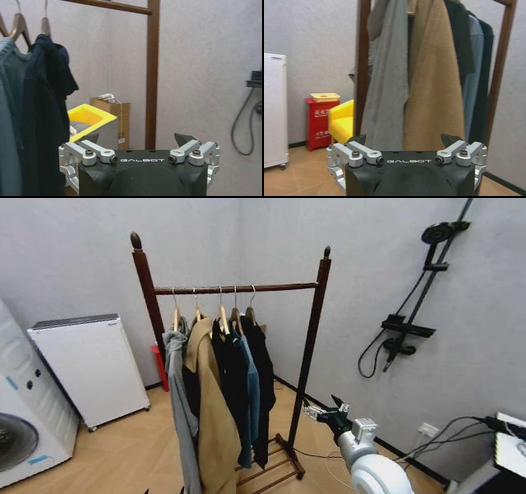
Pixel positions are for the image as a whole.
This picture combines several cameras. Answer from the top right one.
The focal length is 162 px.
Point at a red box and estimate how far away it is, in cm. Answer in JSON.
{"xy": [323, 118], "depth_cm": 183.6}
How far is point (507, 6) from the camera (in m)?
0.679
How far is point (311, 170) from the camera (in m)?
1.527
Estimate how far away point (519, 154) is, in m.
1.441
